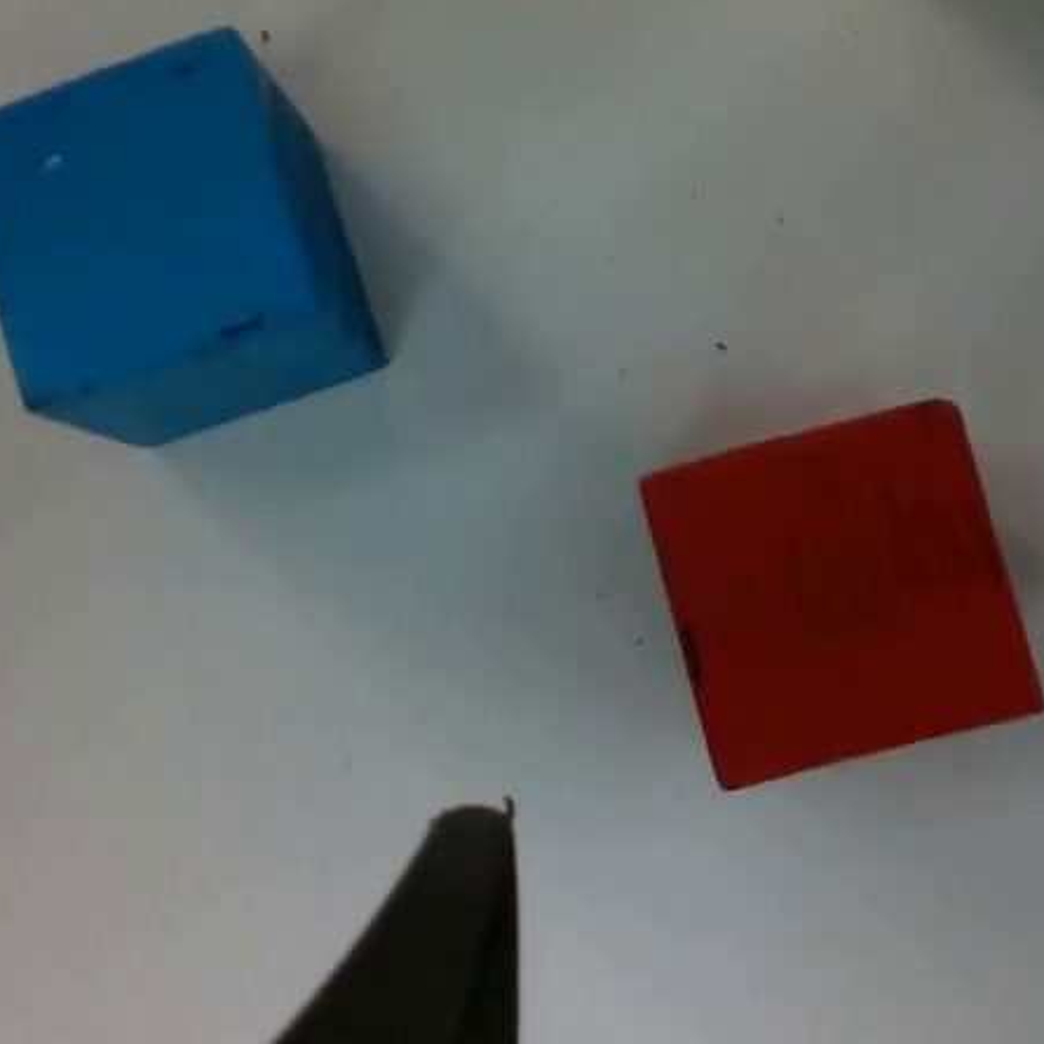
Looking at the red cube seen at 845,611, how wide is it? A rough figure will do. 0.05m
The blue cube seen at 163,240 — depth? A rough figure will do. 0.22m
The red cube seen at 845,611 is how far from the blue cube seen at 163,240? A rough figure will do. 0.12m
